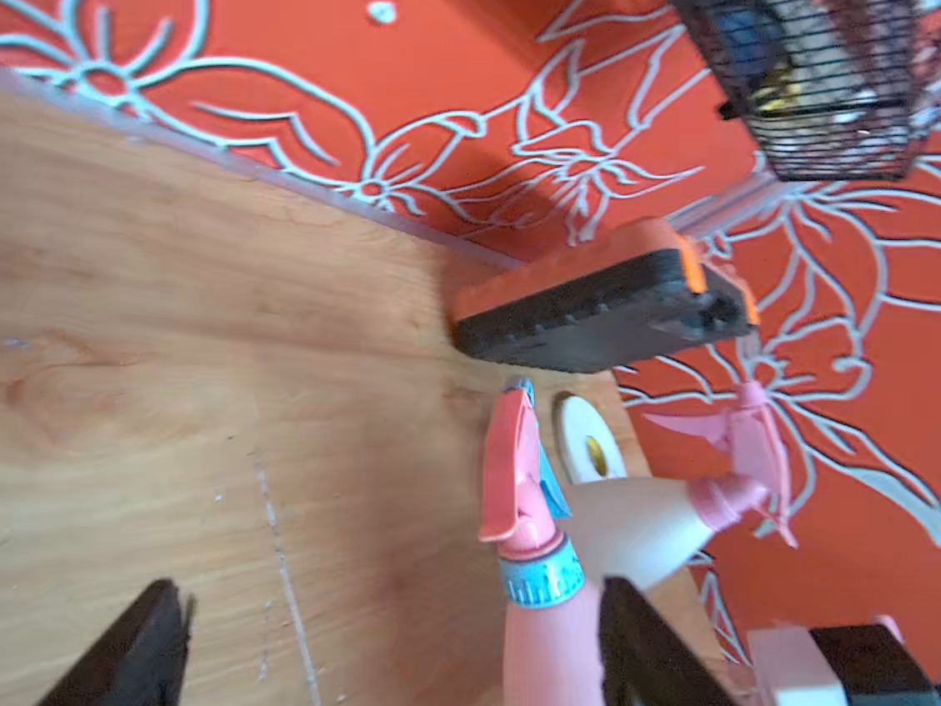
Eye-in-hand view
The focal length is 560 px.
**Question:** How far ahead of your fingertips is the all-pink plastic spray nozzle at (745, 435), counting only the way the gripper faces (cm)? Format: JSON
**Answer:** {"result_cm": 20.8}

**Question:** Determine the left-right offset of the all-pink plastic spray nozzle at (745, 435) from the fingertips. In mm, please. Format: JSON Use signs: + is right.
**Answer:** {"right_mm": 215}

